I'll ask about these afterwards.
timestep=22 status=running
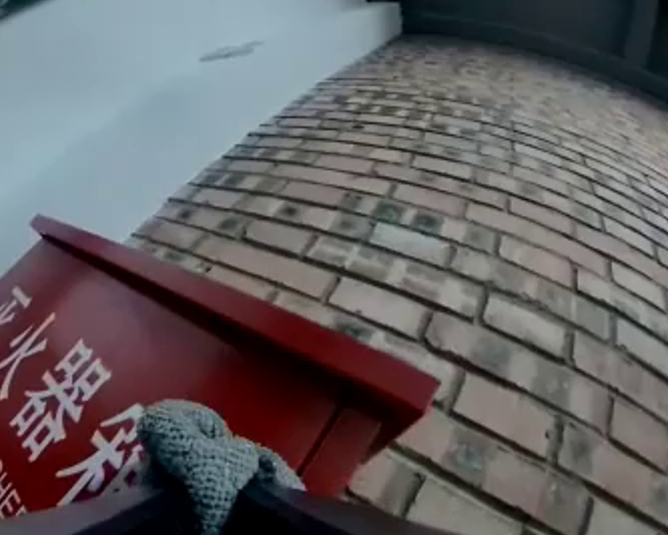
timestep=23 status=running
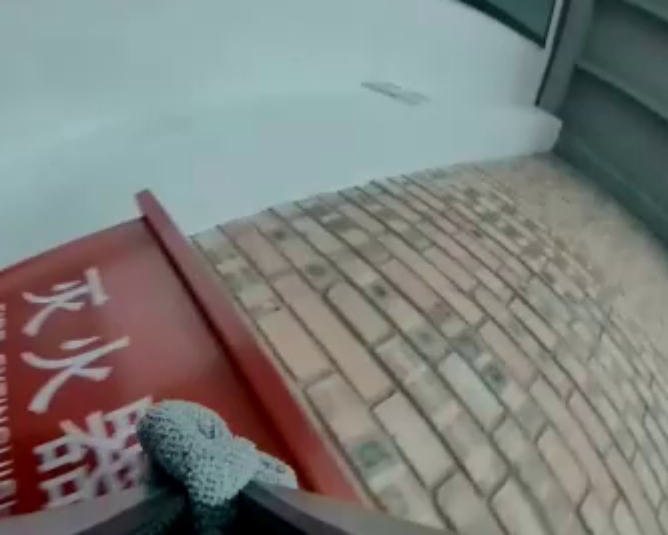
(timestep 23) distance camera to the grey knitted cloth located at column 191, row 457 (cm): 7.8
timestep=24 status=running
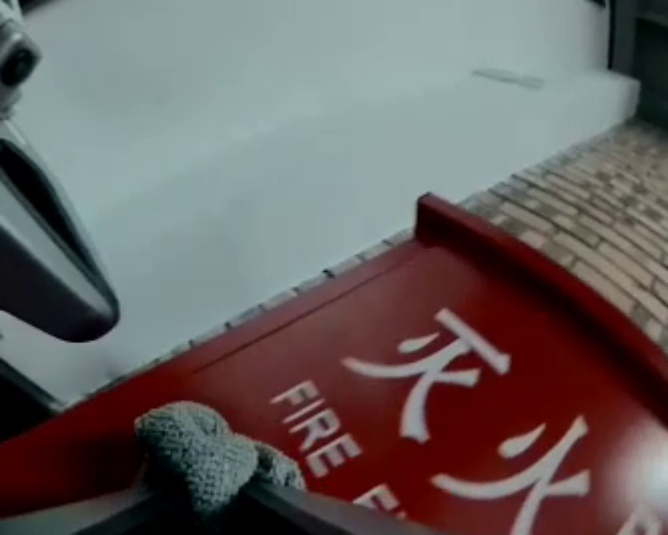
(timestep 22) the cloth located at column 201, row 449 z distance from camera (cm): 8.1
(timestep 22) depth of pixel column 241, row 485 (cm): 8.1
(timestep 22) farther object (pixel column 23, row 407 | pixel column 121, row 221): pixel column 121, row 221
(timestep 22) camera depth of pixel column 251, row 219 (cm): 52.2
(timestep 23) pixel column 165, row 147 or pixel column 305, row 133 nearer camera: pixel column 165, row 147
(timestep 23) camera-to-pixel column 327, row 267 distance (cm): 53.4
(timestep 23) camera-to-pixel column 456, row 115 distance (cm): 100.1
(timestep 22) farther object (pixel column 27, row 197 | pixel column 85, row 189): pixel column 85, row 189
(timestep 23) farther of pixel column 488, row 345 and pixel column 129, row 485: pixel column 488, row 345
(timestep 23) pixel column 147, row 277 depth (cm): 18.4
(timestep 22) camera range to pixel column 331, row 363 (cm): 11.3
